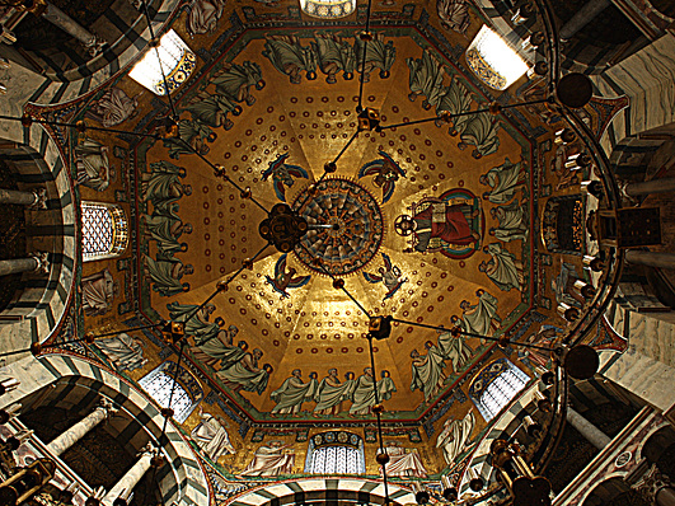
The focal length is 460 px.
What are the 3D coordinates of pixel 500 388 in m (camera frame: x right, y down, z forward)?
(4.04, 3.36, 11.33)

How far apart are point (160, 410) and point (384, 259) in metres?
7.33

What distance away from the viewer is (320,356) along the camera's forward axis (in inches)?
540

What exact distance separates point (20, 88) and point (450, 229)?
1034 cm

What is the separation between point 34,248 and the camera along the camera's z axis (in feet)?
31.3

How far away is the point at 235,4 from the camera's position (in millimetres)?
10456

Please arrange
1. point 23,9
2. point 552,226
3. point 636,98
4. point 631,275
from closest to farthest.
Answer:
point 23,9
point 636,98
point 631,275
point 552,226

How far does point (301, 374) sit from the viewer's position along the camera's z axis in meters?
13.4

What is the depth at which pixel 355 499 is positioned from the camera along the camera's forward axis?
9944mm

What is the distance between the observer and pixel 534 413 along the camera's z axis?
10.1m

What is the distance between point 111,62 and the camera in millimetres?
9240

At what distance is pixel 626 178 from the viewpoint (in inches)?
340

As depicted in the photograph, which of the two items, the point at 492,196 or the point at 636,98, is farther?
the point at 492,196

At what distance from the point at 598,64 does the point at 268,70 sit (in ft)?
25.3

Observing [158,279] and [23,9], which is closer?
[23,9]

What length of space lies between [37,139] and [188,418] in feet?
24.0

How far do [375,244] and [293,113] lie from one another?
4.58m

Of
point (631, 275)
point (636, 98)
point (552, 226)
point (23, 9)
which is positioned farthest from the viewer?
point (552, 226)

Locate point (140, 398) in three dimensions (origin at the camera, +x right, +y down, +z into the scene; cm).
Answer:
(-459, 339, 1064)

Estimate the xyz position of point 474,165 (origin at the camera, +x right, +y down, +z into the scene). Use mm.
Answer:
(3750, -2380, 12430)

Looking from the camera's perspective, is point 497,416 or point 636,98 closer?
point 636,98

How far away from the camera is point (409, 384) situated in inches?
517

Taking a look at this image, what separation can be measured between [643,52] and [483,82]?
13.6 feet
